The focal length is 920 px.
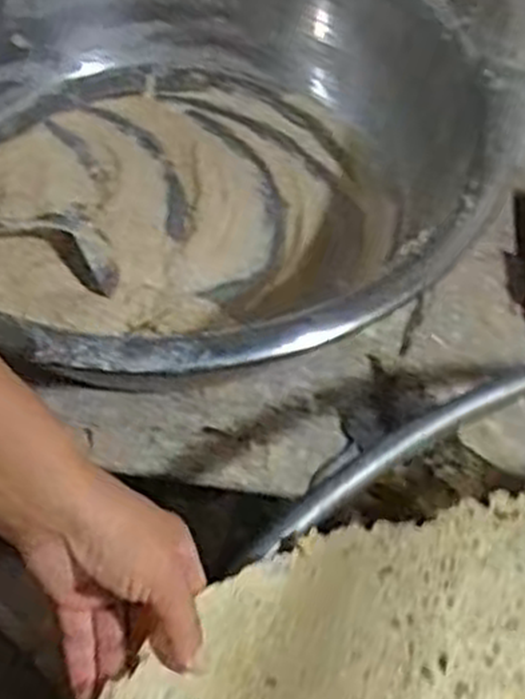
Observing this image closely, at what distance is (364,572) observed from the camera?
1.684 feet

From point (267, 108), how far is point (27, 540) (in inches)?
27.74

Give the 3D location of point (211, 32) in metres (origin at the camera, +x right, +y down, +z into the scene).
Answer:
(-0.059, -0.364, 1.039)

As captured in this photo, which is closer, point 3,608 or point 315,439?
point 3,608

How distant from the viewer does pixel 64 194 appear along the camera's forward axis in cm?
92.8

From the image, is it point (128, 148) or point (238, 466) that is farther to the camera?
point (128, 148)

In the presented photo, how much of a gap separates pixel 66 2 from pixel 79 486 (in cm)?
73.8

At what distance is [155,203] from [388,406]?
335 mm

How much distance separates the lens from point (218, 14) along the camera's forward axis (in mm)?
1030

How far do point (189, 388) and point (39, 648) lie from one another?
0.254 metres

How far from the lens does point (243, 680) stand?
0.485 meters

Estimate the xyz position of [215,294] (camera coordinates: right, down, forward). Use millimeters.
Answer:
(-45, -53, 859)

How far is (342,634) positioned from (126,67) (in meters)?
0.749

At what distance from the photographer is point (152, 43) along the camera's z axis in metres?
1.019

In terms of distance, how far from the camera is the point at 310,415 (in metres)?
0.823

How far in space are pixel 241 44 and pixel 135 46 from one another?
12.0cm

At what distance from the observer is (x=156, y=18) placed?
999mm

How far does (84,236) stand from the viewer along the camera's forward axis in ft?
2.619

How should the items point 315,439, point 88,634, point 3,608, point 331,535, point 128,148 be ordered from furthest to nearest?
point 128,148
point 315,439
point 3,608
point 331,535
point 88,634

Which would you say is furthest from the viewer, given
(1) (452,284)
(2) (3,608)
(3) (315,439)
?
(1) (452,284)

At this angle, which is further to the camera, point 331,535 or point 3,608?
point 3,608

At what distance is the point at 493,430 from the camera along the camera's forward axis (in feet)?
2.706

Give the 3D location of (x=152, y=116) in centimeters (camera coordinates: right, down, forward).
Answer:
(-12.3, -26.0, 100.7)
